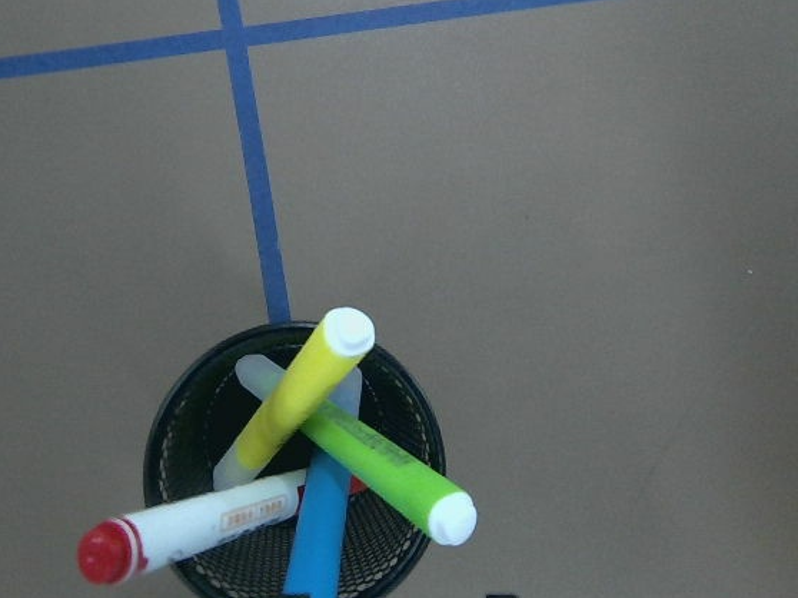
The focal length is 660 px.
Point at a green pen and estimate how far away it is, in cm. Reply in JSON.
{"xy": [386, 472], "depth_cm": 19.5}
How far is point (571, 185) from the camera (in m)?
0.31
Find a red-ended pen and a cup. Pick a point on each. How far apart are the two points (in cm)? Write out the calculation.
Red-ended pen: at (190, 531), depth: about 19.1 cm
Cup: at (176, 462), depth: about 24.6 cm
Difference in the image plane: about 1.8 cm
Depth difference = 24.6 - 19.1 = 5.5 cm
Distance = sqrt(difference in the image plane^2 + depth difference^2) = sqrt(1.8^2 + 5.5^2) = 5.8 cm
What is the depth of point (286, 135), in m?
0.30
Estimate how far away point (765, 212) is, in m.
0.31
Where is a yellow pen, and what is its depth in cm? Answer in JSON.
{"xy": [301, 389], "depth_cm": 20.7}
